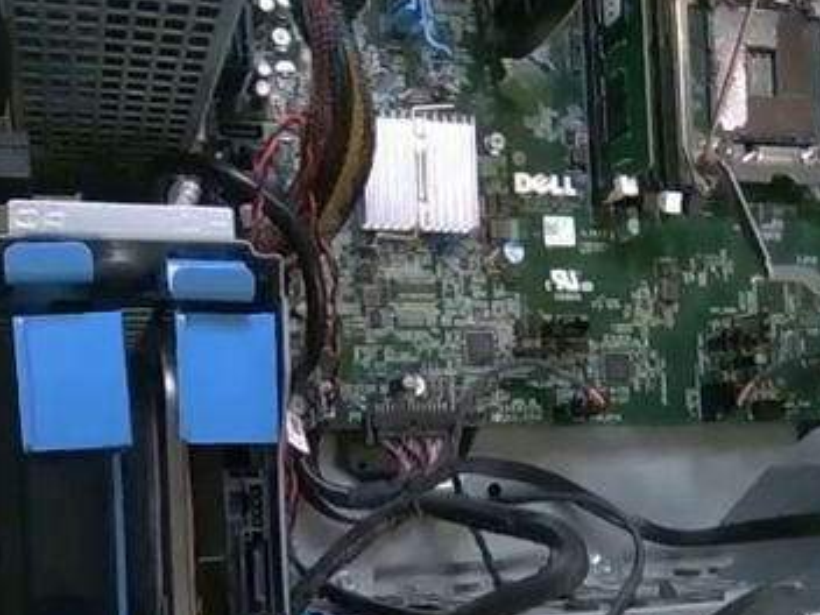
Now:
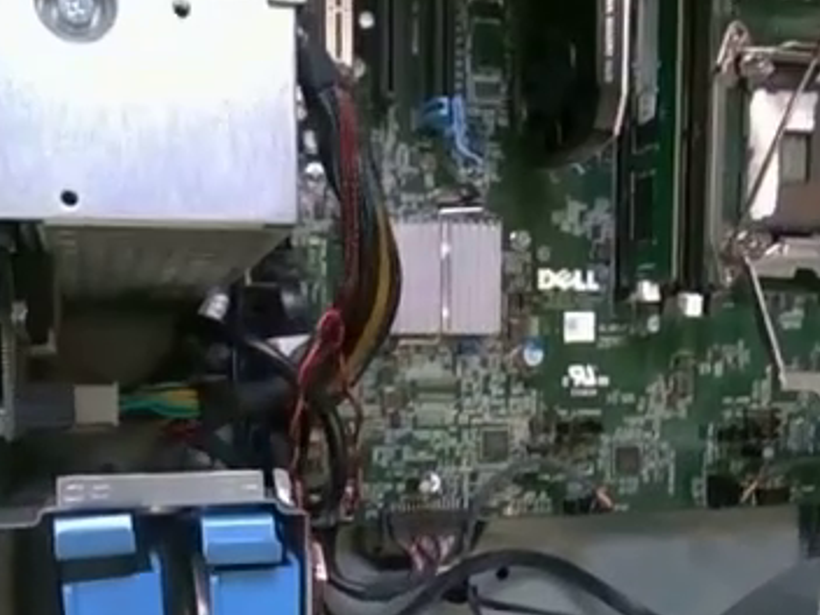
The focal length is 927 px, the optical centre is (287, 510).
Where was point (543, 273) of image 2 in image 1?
[520, 177]
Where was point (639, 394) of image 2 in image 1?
[624, 300]
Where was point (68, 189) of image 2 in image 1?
out of view
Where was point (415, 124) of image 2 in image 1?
[384, 27]
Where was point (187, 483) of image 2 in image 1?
[150, 216]
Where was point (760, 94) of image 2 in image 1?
[721, 10]
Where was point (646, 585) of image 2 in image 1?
[646, 507]
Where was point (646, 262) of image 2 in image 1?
[622, 158]
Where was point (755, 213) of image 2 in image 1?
[727, 123]
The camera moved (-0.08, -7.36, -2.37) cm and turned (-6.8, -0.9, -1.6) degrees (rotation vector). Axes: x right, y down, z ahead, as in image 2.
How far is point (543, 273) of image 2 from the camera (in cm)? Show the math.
Match in image 1: (520, 177)
Lens distortion: small
Without the rotation = (520, 177) rotated by (6.8, 0.9, 1.6) degrees = (559, 52)
Disparity in y = 52 - 273 = -221 px
Pixels from centre = 52 - 510 = -458 px
Depth = (focal length × move down - pixels from centre × move ahead) / disparity = (927 × (-7.36) - (-458) × (-2.37)) / (-221) = (-6822.72 - 1085.46) / (-221) = -7908.18 / (-221) = 35.8 cm
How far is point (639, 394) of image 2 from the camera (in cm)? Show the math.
Match in image 1: (624, 300)
Lens distortion: small
Without the rotation = (624, 300) rotated by (6.8, 0.9, 1.6) degrees = (660, 189)
Disparity in y = 189 - 394 = -205 px
Pixels from centre = 189 - 510 = -321 px
Depth = (focal length × move down - pixels from centre × move ahead) / disparity = (927 × (-7.36) - (-321) × (-2.37)) / (-205) = (-6822.72 - 760.77) / (-205) = -7583.49 / (-205) = 37.0 cm
